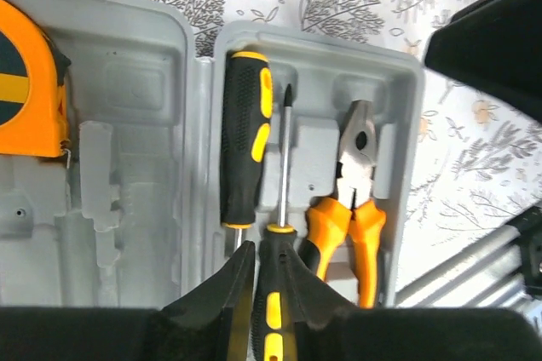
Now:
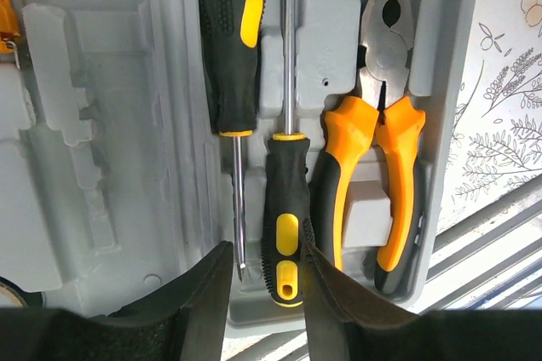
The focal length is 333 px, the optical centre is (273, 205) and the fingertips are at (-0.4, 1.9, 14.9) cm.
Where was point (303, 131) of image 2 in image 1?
[291, 223]
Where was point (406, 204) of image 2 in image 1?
[370, 284]
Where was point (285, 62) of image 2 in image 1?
[281, 172]
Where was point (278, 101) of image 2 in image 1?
[273, 201]
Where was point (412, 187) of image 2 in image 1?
[375, 270]
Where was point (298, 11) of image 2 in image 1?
[293, 135]
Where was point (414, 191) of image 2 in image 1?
[376, 273]
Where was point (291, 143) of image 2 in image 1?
[283, 235]
